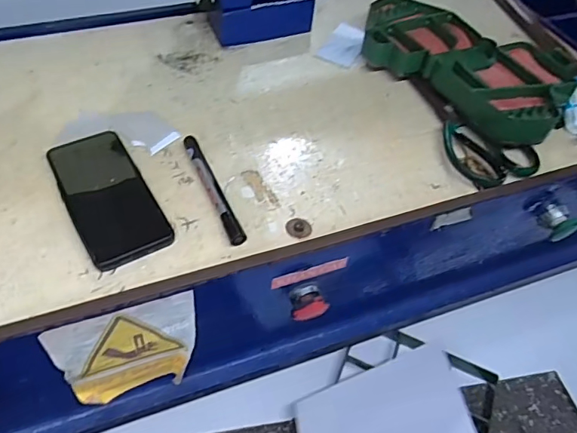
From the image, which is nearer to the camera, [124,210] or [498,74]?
[124,210]

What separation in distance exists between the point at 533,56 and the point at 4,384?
0.725 meters

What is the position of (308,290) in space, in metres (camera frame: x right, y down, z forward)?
(0.019, 0.075, 0.494)

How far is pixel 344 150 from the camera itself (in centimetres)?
53.9

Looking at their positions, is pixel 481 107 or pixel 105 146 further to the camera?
pixel 481 107

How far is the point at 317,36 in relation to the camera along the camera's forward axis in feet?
2.201

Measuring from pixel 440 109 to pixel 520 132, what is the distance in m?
0.091

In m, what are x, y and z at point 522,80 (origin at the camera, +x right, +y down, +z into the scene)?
(0.276, -0.162, 0.597)

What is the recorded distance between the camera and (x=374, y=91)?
612 millimetres

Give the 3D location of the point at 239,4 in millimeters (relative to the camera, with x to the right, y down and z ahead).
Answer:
(-61, -263, 604)

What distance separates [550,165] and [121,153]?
462 millimetres

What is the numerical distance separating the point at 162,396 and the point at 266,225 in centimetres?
24.0

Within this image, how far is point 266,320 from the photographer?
22.44 inches

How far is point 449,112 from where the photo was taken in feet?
1.896

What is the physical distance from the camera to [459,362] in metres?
0.708

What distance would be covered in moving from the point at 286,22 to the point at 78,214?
1.266ft

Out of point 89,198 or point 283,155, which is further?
point 283,155

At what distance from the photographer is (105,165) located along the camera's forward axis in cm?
47.9

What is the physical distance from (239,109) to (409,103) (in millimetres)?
205

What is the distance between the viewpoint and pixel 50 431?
19.86 inches

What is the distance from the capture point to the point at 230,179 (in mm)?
499

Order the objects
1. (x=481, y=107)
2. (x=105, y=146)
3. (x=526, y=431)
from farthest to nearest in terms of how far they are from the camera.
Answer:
(x=526, y=431)
(x=481, y=107)
(x=105, y=146)

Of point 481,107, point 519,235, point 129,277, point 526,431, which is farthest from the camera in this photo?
point 526,431
